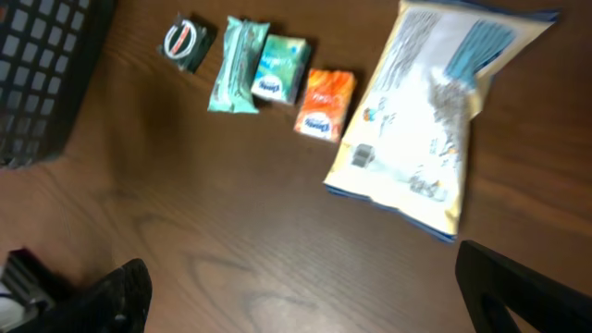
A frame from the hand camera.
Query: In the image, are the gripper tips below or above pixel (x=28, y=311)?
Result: above
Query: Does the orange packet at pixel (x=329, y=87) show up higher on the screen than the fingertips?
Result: yes
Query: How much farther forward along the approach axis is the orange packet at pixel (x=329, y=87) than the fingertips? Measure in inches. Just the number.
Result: 10
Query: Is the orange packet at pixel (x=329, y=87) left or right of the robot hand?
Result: right
